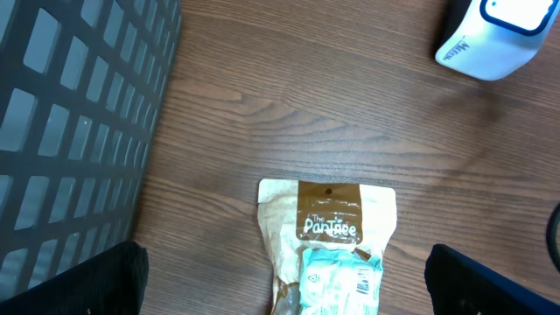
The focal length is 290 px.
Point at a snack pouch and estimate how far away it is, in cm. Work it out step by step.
Location: (327, 222)
Edge pixels: (265, 247), (385, 247)
Size in the image = 385 - 265 = 120 px
Physical size ≈ 12.9 cm
Depth = focal length · physical size / size in the image = 290 · 12.9 / 120 = 31.2 cm
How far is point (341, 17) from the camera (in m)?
0.36
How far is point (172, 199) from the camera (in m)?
0.33
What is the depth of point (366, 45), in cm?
35.9
